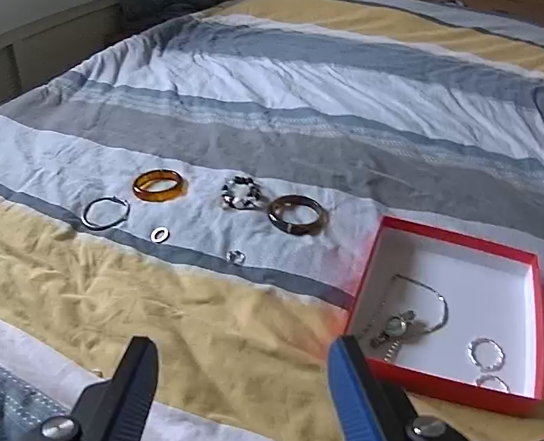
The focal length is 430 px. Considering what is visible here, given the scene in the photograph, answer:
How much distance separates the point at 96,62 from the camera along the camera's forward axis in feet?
3.44

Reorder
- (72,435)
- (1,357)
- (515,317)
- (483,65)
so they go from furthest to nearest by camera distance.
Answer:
(483,65) > (515,317) > (1,357) > (72,435)

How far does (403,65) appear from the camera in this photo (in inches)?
43.80

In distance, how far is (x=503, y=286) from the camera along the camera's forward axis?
0.46m

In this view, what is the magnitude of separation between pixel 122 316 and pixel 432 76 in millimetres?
1003

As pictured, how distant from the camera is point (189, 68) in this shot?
1.06 meters

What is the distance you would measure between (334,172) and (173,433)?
17.46 inches

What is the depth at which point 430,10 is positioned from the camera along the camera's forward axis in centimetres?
142.4

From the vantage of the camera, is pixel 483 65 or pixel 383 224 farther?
pixel 483 65

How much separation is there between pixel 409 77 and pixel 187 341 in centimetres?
91.3

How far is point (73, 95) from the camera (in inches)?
35.56

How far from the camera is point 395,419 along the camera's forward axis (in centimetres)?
8.1

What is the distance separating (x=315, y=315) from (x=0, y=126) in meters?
0.76

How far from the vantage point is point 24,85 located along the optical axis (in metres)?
1.52

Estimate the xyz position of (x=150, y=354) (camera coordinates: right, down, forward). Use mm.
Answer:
(-32, 35, 106)

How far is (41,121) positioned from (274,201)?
56.8cm

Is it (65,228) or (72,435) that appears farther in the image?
(65,228)

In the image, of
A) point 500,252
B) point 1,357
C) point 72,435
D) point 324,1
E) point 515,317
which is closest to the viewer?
point 72,435

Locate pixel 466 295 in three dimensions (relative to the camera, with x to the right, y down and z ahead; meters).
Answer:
(0.225, 0.085, 0.451)

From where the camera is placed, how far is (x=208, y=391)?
1.165 feet

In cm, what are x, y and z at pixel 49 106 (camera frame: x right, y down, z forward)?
(-50.0, -26.3, 85.1)

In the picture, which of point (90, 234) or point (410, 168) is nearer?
point (90, 234)

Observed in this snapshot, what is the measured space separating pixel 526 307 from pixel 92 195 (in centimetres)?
60.3
